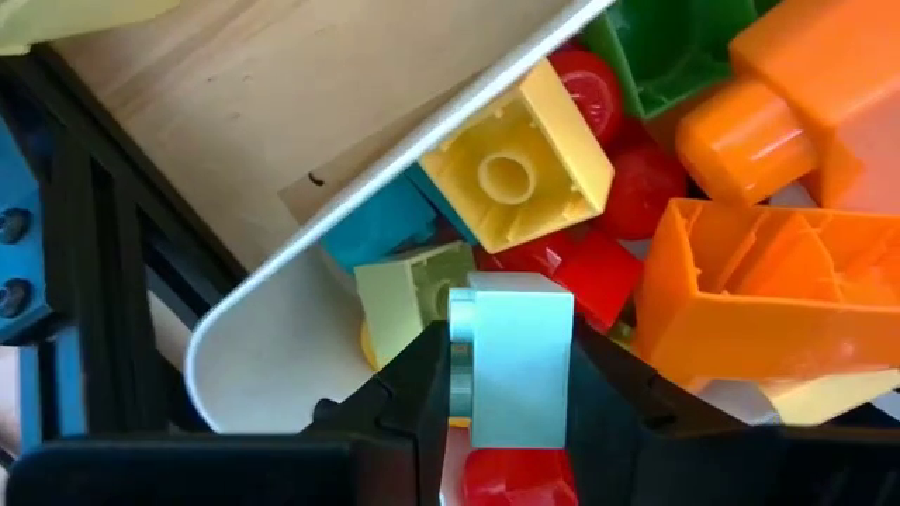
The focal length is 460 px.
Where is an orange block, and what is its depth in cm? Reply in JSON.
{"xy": [767, 301], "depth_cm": 9.7}
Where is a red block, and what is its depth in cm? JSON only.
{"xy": [513, 477], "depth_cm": 14.1}
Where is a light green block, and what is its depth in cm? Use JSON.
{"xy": [404, 286], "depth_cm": 11.6}
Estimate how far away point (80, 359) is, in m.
0.101
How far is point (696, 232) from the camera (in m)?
0.111
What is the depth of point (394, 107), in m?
0.151
